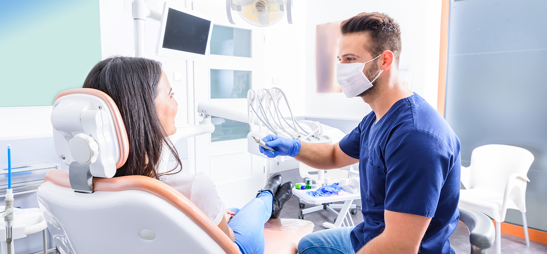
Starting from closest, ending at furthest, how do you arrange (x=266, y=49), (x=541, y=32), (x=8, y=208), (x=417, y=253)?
(x=417, y=253) → (x=8, y=208) → (x=541, y=32) → (x=266, y=49)

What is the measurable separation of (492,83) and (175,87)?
9.50 feet

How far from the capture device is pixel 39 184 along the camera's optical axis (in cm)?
193

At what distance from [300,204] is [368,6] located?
231cm

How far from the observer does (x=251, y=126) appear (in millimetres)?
1505

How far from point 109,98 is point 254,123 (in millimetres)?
939

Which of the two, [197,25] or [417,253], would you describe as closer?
[417,253]

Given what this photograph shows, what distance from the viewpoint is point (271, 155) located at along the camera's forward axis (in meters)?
1.41

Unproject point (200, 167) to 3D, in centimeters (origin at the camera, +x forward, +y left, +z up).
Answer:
(306, 75, -42)

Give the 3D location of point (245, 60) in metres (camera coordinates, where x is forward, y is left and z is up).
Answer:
(3.31, 0.31, 0.73)

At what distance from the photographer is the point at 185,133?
1.53 m

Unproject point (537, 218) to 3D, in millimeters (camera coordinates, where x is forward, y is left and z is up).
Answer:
(2570, -2267, -783)

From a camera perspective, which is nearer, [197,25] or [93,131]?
[93,131]

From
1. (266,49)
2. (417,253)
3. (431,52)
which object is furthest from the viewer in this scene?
(266,49)

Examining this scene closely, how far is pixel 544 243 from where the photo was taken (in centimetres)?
254

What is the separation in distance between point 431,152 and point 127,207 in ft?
2.70

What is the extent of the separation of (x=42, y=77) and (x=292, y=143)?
1.84 metres

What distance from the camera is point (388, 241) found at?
916mm

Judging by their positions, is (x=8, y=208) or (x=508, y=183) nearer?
(x=8, y=208)

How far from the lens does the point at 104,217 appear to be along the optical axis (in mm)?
628

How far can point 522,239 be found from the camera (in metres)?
2.60

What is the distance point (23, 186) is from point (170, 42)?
1.35 metres

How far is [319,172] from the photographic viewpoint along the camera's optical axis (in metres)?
2.52
